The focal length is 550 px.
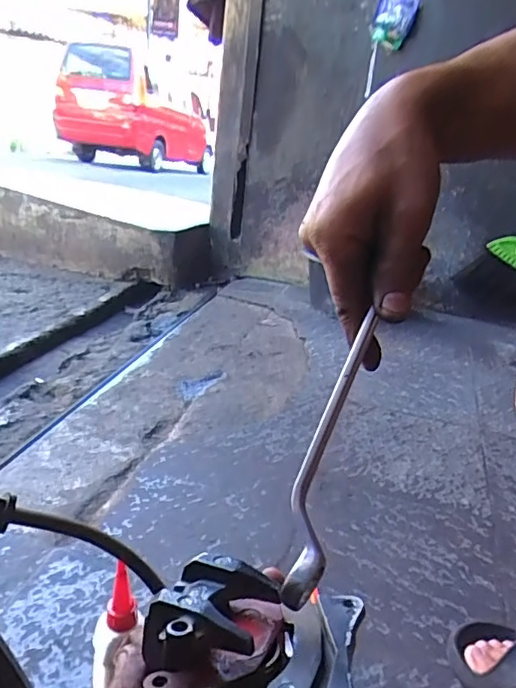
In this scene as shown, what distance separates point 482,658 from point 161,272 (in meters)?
1.469

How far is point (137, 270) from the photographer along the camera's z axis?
72.45 inches

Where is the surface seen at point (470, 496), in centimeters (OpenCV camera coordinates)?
(36.5, 26.1, 91.6)

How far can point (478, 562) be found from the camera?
781mm

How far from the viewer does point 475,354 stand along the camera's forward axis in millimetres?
1465

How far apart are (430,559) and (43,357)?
1051 millimetres

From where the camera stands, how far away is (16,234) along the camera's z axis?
2.081 m

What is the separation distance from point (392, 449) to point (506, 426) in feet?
0.931

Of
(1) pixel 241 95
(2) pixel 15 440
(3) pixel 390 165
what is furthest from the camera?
(1) pixel 241 95

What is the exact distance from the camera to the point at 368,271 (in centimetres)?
31.8

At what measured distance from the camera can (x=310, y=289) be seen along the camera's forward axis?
67.76 inches

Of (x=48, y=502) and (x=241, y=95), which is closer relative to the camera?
(x=48, y=502)

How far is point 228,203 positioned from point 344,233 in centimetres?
162.6

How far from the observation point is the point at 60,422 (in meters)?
1.055

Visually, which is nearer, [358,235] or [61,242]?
[358,235]

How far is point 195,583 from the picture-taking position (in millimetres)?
273

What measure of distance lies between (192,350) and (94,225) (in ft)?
2.417

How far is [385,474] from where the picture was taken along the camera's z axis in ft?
3.130

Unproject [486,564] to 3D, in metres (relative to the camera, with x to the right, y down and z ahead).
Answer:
(0.335, 0.323, 0.776)

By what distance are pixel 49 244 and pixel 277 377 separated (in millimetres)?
1123

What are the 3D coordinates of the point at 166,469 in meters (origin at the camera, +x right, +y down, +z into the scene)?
(-0.153, 0.211, 0.907)

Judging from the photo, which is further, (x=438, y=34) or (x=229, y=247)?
(x=229, y=247)

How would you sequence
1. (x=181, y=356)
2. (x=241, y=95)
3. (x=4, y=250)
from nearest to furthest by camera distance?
(x=181, y=356) → (x=241, y=95) → (x=4, y=250)
